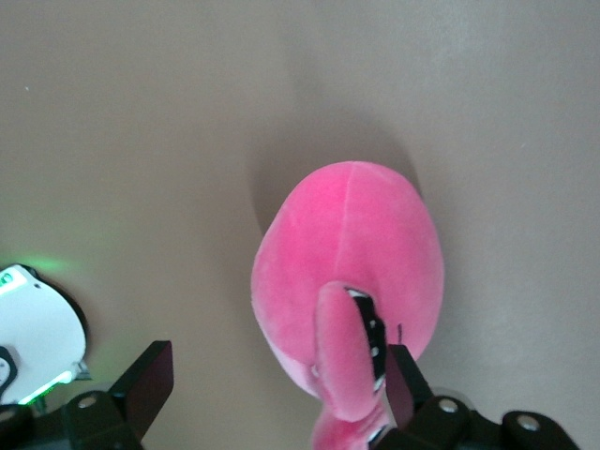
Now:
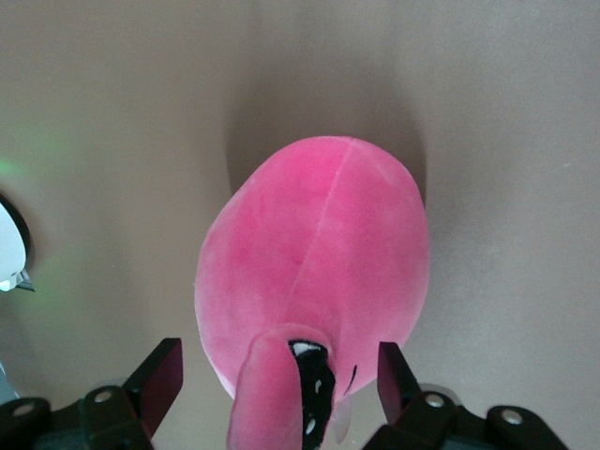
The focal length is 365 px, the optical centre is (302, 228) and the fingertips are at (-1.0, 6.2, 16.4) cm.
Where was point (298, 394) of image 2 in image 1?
[361, 320]
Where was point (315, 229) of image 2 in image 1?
[342, 222]
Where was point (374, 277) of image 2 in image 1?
[396, 248]
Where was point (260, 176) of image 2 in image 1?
[290, 201]
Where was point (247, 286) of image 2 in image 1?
[301, 274]
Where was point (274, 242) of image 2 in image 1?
[313, 239]
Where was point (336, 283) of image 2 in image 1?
[367, 256]
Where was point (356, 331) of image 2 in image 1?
[393, 292]
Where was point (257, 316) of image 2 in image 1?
[313, 293]
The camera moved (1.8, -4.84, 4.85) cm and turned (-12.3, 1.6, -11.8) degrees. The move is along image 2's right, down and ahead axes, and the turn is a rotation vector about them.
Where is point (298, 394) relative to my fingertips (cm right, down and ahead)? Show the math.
Match in image 1: (361, 320)
Lens distortion: small
Without the rotation = (361, 320) rotated by (12.3, -1.6, 11.8) degrees = (337, 249)
Disparity in y = 249 - 394 = -145 px
Pixels from centre = 249 - 228 = 21 px
Depth = (focal length · move down - pixels from centre · move ahead) / disparity = (365 · (-4.84) - 21 · 4.85) / (-145) = (-1766.6 - 101.85) / (-145) = -1868.45 / (-145) = 12.9 cm
Right of the camera = (x - centre x) · depth / focal length = (298 - 302) · 12.9 / 365 = -0.1 cm
Down from the camera = (y - centre y) · depth / focal length = (394 - 228) · 12.9 / 365 = 5.9 cm
From the fingertips = (right, down, depth) - fingertips = (-0.1, 5.9, 12.9) - (-1.0, 6.2, 16.4) = (0.9, -0.3, -3.5) cm
If I closed now, would that point be between the fingertips? maybe
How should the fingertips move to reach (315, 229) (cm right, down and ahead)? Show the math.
Match in image 1: (342, 222)
Lens distortion: small
Without the rotation = (342, 222) rotated by (12.3, -1.6, 11.8) degrees = (341, 150)
Disparity in y = 150 - 229 = -79 px
Pixels from centre = 150 - 228 = -78 px
Depth = (focal length · move down - pixels from centre · move ahead) / disparity = (365 · (-4.84) - (-78) · 4.85) / (-79) = (-1766.6 - (-378.3)) / (-79) = -1388.3 / (-79) = 17.6 cm
Right of the camera = (x - centre x) · depth / focal length = (315 - 302) · 17.6 / 365 = 0.6 cm
Down from the camera = (y - centre y) · depth / focal length = (229 - 228) · 17.6 / 365 = 0.0 cm
From the fingertips = (right, down, depth) - fingertips = (0.6, 0.0, 17.6) - (-1.0, 6.2, 16.4) = (1.6, -6.2, 1.2) cm
If I closed now, would that point be between the fingertips? no
